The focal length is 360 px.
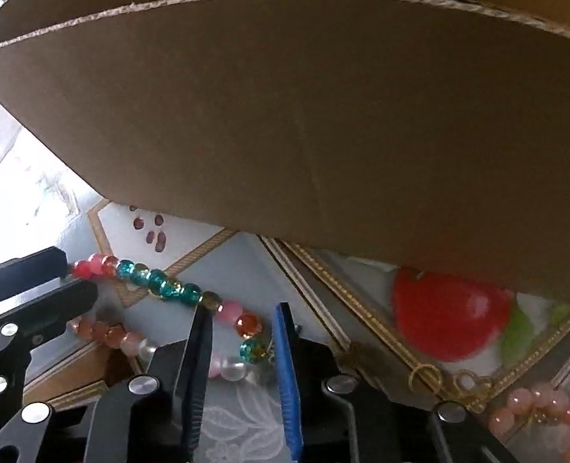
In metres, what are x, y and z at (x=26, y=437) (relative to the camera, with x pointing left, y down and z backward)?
(0.052, 0.044, -0.051)

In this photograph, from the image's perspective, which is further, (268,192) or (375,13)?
(268,192)

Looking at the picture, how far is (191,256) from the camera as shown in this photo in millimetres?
163

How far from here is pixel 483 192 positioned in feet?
0.242

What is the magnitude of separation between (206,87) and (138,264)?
0.113 m

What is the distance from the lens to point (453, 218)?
0.295 ft

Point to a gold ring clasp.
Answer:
(422,374)

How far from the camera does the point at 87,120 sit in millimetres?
103

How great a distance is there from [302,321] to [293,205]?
5.0 cm

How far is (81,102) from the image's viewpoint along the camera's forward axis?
0.093m

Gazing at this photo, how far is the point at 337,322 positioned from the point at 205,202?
2.78 inches

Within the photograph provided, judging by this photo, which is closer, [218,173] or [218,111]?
[218,111]

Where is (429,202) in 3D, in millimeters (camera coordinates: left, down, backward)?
(-37, -7, -87)

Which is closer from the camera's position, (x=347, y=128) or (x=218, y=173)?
(x=347, y=128)

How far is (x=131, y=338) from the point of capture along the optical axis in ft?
0.482

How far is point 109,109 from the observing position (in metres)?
0.093

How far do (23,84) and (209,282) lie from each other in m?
0.111

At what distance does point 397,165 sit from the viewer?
0.255ft
